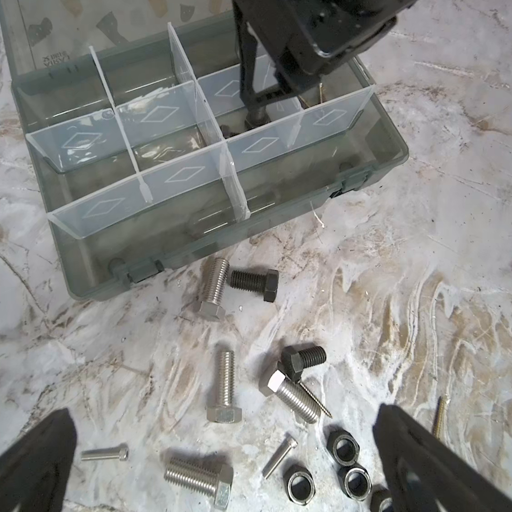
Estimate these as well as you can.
- the silver bolt at (288, 444) offset above or below gripper aim (wrist camera): down 146 mm
- fingertip plane to the black bolt at (261, 283): 163 mm
- required lateral move for the silver bolt at (288, 444): right
